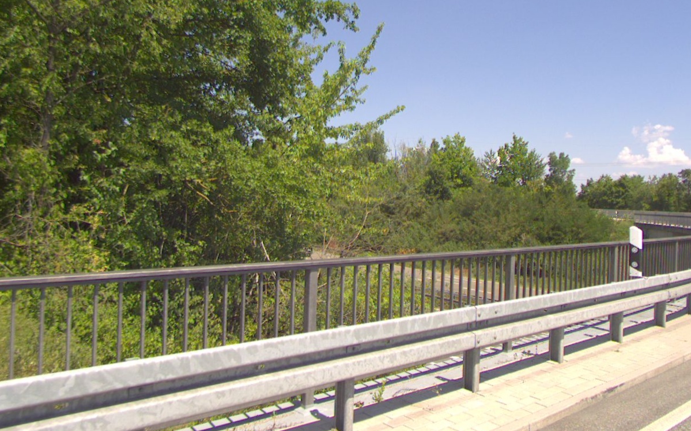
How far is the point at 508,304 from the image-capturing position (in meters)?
38.5

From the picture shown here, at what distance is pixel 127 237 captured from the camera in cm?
803

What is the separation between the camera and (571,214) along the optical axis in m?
65.6

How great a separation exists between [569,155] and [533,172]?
29.7 ft

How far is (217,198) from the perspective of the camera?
9.21 meters

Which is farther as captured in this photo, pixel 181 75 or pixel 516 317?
pixel 516 317

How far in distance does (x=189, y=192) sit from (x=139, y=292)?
2440 mm

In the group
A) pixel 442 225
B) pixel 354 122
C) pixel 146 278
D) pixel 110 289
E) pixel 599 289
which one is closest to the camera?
pixel 599 289

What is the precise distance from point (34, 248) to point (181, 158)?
83.7 inches

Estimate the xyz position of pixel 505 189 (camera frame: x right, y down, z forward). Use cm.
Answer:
(1984, -320, 7102)

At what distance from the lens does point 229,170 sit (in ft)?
25.7

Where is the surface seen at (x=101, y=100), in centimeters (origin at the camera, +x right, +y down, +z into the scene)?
(-387, -176, 903)

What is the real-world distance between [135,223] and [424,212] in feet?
224

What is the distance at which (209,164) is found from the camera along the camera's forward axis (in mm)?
8786

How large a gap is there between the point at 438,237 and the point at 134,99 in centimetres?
6249

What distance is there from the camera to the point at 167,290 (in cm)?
917

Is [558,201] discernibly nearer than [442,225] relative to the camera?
Yes

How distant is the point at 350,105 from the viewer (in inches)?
591

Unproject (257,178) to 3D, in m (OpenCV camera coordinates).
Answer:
(-1.26, -0.51, 8.19)

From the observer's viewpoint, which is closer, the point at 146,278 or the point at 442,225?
the point at 146,278

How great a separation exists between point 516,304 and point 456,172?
43.6m

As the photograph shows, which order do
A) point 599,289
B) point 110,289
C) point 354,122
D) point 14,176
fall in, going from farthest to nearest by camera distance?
point 354,122 → point 110,289 → point 14,176 → point 599,289

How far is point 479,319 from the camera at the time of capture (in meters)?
38.3
